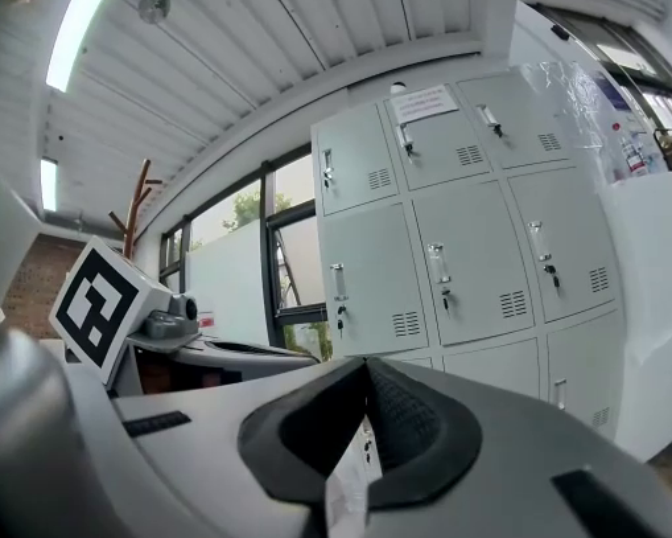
- i need the depth for the spot at (x=448, y=85)
Roughly is fine. Tell me briefly.
- Roughly 50 centimetres.
- The spot at (x=411, y=155) vs the locker doors near (x=458, y=254): is the first one farther from the camera?
- yes
- Can you tell how far the spot at (x=273, y=107) is from the camera? Roughly is fine. Answer in a sentence.
- It's about 141 centimetres away.
- Estimate how far from the lens the spot at (x=259, y=116) is. Roughly is fine. Tell me briefly.
- About 148 centimetres from the camera.
- Along the viewing direction, how far away is the spot at (x=498, y=169)? Roughly is fine. Tell me briefly.
- About 42 centimetres from the camera.
- Is distance camera to the spot at (x=342, y=241) smaller than 100 centimetres?
- yes
- The spot at (x=283, y=150) — depth? Roughly is fine. Answer in a sentence.
- Its depth is about 177 centimetres.
